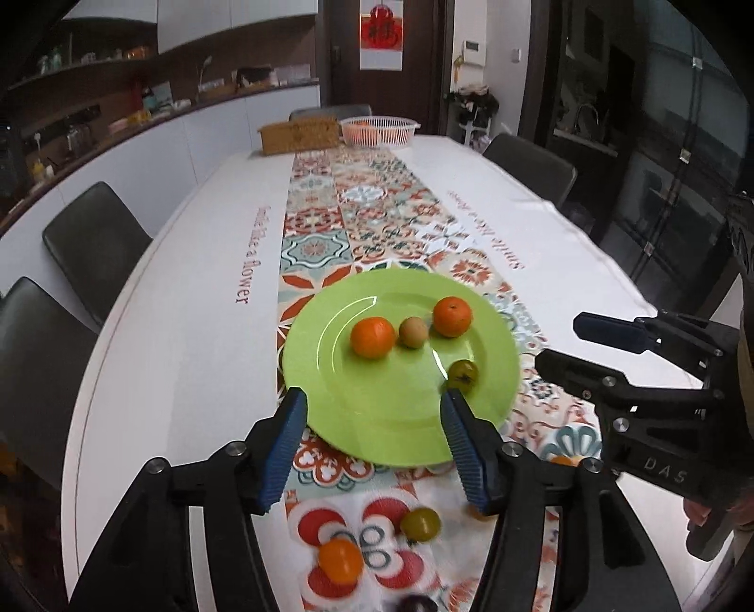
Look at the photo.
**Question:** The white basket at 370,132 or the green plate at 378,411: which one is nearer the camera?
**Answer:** green plate

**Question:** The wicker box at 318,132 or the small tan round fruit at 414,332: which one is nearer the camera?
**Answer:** small tan round fruit

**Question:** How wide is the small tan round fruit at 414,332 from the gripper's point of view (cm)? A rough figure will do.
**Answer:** 3

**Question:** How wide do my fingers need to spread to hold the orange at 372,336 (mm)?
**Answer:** 39

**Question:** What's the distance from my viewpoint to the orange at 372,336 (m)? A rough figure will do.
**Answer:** 0.25

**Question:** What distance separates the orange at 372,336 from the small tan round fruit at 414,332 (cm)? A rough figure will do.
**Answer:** 4

